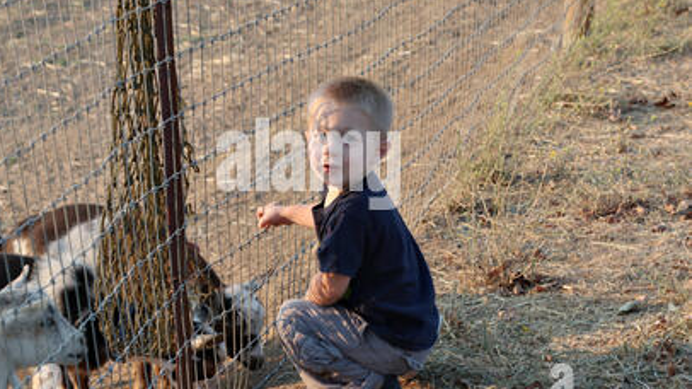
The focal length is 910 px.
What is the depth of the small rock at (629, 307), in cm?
427.7
